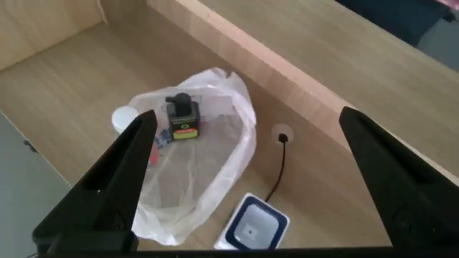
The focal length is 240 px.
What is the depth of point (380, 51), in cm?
37.2
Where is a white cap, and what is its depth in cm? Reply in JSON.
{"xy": [123, 117], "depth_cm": 33.0}
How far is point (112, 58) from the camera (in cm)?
60.5
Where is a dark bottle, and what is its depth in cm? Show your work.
Position in the image: (183, 119)
Endpoints: (168, 118), (199, 114)
Apparent size = √((199 − 168)² + (118 − 114)²) = 31 px
Real size ≈ 6.0 cm
Distance = focal length × real size ÷ apparent size = 240 × 6.0 ÷ 31 = 46.5 cm
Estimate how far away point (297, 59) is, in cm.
33.1
